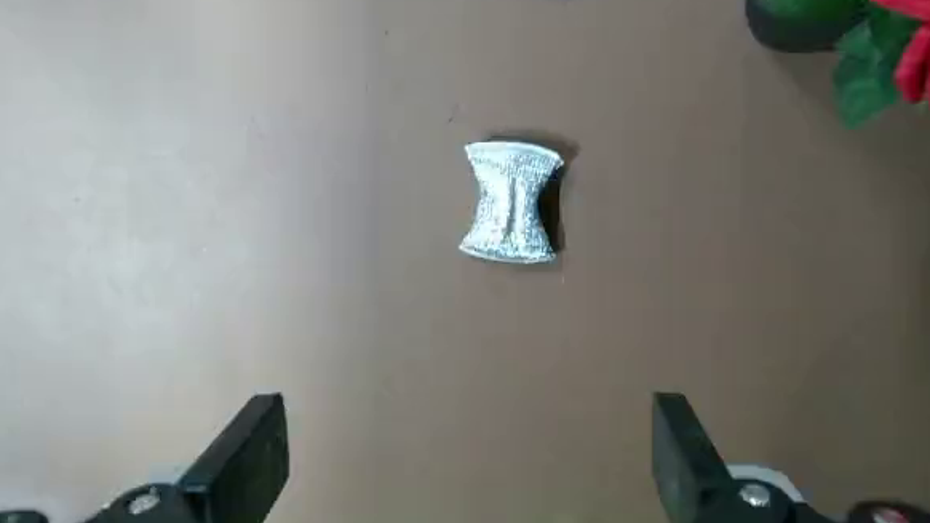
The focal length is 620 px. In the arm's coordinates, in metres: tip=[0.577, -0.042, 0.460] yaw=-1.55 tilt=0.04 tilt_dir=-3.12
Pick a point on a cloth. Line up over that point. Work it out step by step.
Cloth: at (512, 202)
Going straight down, the gripper lands at: (501, 169)
Error right in the image ≈ 0.010 m
Error up in the image ≈ -0.031 m
Image right, in the arm's axes = (cos(yaw), sin(yaw)) = (cos(-1.55), sin(-1.55)) = (0.021, -1.000)
Image up, in the arm's axes = (-sin(yaw), cos(yaw)) = (1.000, 0.021)
Move = error right · image right + error up · image up = 0.010 · (0.021, -1.000) + (-0.031) · (1.000, 0.021) = (-0.031, -0.011) m
Goal = tip + move = (0.577, -0.042) + (-0.031, -0.011) = (0.546, -0.053) m
Distance to move = √((-0.031)² + (-0.011)²) = 0.033 m
Lined up to begin with (within 0.02 m)? 0.033 ≥ 0.02, so no
